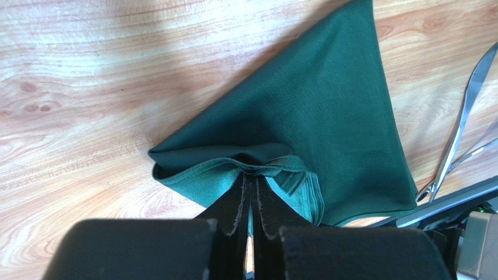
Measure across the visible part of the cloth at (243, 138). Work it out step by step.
Real span ≈ 17.0 cm
Edges: (154, 160), (390, 104)
Apparent span = √((390 − 154)² + (160 − 104)²) = 243 px
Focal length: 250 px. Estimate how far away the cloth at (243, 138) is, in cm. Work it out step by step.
Depth = focal length × real span / apparent span = 250 × 17.0 / 243 = 17.5 cm
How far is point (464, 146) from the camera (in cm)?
28.0
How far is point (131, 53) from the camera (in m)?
0.12
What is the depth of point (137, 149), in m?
0.15
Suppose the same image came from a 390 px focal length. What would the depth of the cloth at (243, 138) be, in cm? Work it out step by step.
Depth = focal length × real span / apparent span = 390 × 17.0 / 243 = 27.3 cm
